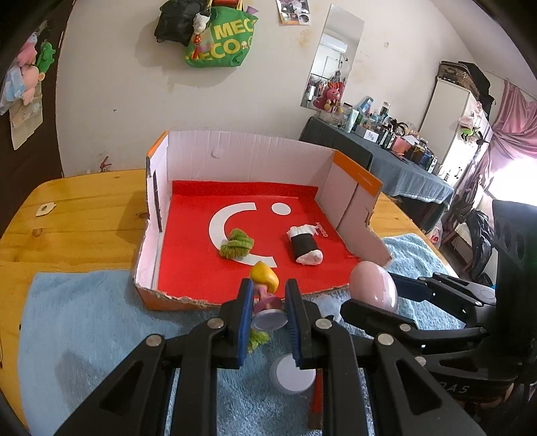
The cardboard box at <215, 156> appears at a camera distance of 29.0 cm.
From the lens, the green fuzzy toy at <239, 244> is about 22.6 cm away.
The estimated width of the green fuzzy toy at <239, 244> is 2.7 cm.
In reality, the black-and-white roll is 3.1 cm wide.
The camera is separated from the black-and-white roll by 24.7 cm.
